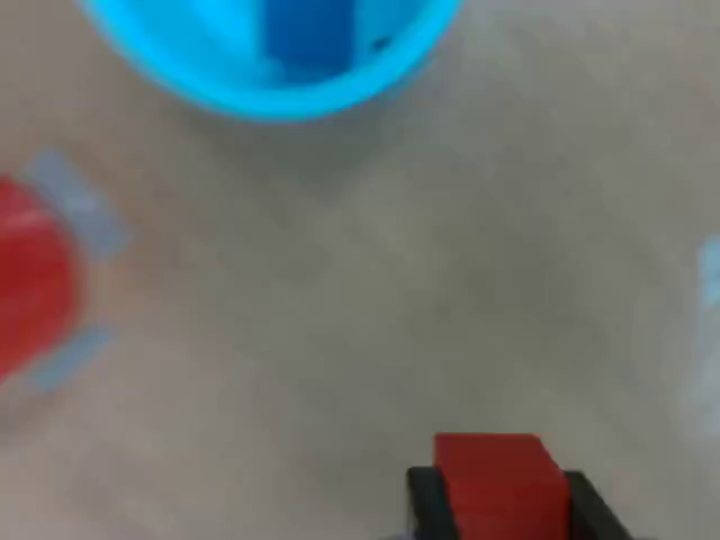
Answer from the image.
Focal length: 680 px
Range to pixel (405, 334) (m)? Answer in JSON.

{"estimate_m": 0.259}

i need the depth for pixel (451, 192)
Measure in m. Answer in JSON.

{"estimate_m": 0.243}

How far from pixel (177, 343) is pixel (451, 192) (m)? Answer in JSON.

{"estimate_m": 0.122}

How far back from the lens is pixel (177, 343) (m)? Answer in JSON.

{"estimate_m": 0.272}

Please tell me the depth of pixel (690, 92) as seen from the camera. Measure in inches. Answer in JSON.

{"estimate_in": 8.9}

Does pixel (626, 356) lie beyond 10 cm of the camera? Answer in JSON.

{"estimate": true}

